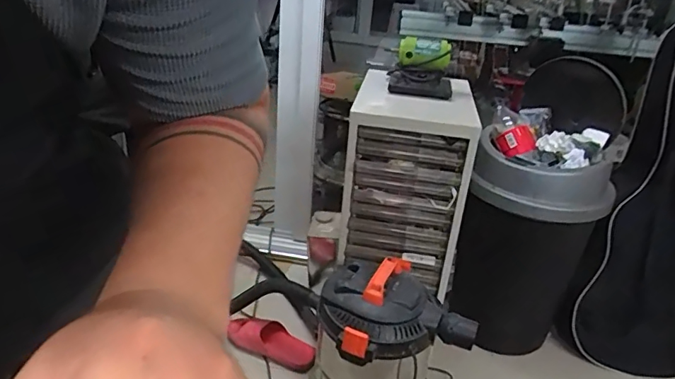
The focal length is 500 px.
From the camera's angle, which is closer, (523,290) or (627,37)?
(523,290)

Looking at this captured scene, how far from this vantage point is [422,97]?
4.278ft

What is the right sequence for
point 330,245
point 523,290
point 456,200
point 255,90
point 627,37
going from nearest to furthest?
point 255,90 → point 456,200 → point 523,290 → point 330,245 → point 627,37

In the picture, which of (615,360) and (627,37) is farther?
(627,37)

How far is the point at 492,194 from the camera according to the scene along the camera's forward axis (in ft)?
4.141

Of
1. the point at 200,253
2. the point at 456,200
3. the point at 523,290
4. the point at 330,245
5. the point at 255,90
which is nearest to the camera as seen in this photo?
the point at 200,253

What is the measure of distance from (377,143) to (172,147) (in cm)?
85.2

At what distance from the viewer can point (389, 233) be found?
47.96 inches

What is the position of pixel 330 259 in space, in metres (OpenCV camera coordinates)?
(-0.021, 0.216, 1.534)

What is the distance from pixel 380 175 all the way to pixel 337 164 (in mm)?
669

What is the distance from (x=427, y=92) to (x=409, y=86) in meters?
0.050

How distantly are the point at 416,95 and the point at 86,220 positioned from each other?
95.2cm

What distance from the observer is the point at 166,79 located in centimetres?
32.6

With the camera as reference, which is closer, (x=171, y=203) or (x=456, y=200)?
(x=171, y=203)

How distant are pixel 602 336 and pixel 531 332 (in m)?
0.199

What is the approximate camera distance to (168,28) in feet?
0.964

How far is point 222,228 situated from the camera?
30.0 centimetres

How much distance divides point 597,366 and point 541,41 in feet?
3.583

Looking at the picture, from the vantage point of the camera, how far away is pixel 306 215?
5.380ft

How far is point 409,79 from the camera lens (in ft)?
4.269

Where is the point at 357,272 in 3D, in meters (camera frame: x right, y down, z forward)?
(0.045, 0.187, 1.116)

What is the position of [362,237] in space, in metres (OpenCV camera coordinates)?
(0.062, 0.118, 1.227)

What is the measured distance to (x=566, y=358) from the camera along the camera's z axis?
4.739 ft
